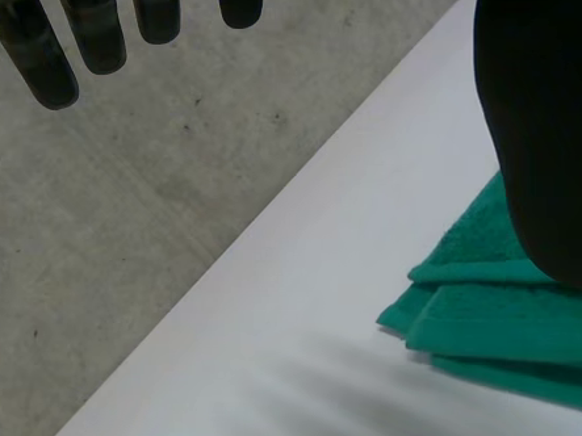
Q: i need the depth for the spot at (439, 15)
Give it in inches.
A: roughly 35.1 inches
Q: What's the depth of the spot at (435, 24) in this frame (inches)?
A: roughly 34.8 inches
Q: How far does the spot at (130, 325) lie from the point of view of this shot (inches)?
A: roughly 24.6 inches
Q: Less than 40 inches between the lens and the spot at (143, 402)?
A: yes
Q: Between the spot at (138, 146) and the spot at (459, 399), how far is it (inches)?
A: roughly 20.3 inches
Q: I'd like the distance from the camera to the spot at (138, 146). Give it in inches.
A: roughly 25.2 inches
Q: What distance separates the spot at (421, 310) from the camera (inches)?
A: roughly 11.5 inches
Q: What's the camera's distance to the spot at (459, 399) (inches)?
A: roughly 9.3 inches
